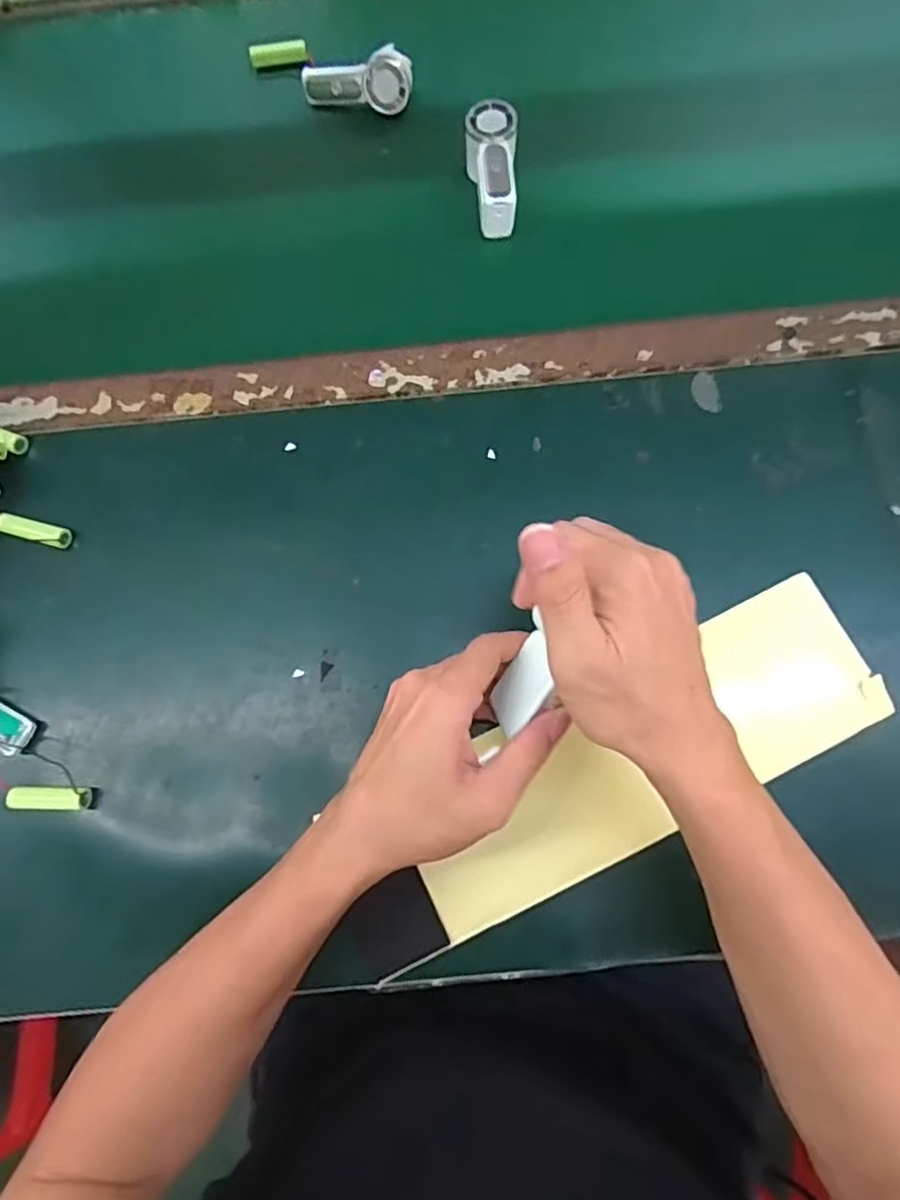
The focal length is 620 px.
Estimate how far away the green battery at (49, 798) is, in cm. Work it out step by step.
Endpoints: (4, 798), (94, 798)
Real size ≈ 5.9 cm
Size in the image = 94 - 4 = 90 px
Depth = focal length × real size / size in the image = 620 × 5.9 / 90 = 40.6 cm
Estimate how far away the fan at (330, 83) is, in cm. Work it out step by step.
Endpoints: (252, 68), (413, 76)
Real size ≈ 13.9 cm
Size in the image = √((413 - 252)² + (76 - 68)²) = 161 px
Depth = focal length × real size / size in the image = 620 × 13.9 / 161 = 53.5 cm
